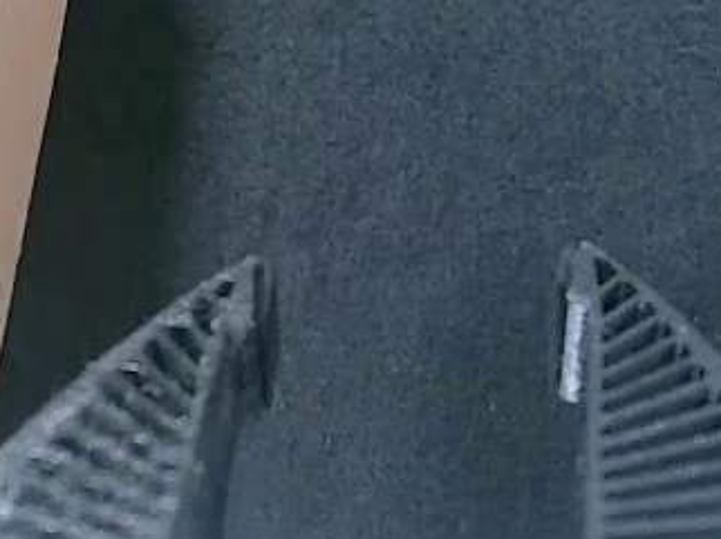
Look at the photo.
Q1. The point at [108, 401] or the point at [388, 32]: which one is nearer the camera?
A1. The point at [108, 401]

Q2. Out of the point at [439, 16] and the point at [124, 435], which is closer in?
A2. The point at [124, 435]

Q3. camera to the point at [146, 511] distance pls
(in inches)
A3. 3.7 in

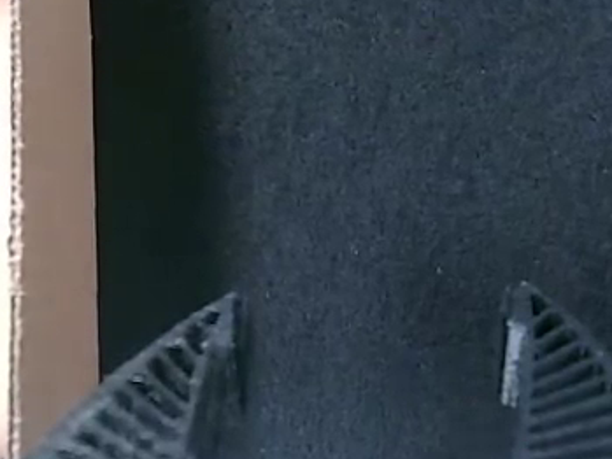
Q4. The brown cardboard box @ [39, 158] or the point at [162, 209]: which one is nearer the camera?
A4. The brown cardboard box @ [39, 158]

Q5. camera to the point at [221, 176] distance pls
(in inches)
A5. 7.3 in

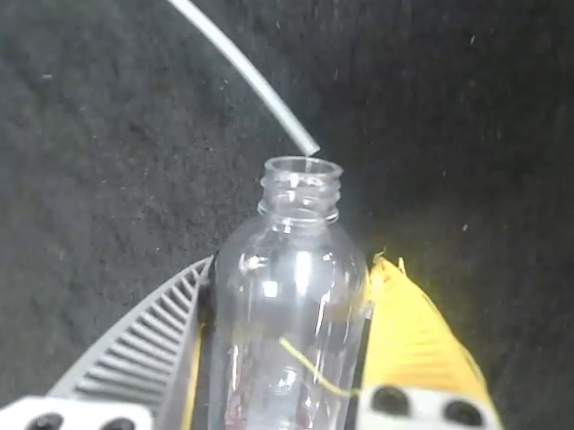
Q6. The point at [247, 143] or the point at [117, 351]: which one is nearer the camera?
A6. The point at [117, 351]

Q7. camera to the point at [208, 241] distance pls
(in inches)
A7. 6.3 in

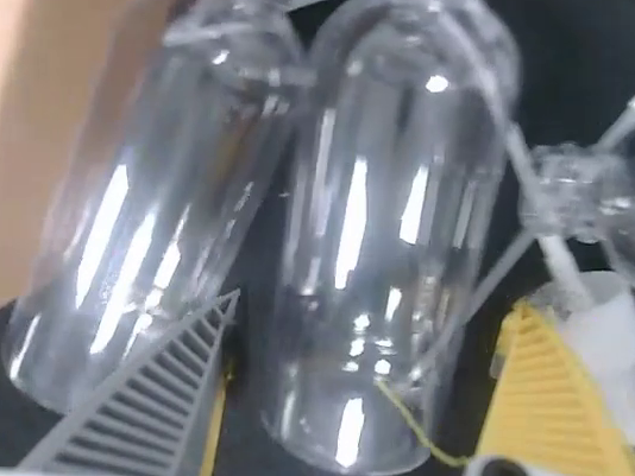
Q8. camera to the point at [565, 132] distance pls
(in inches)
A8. 5.3 in

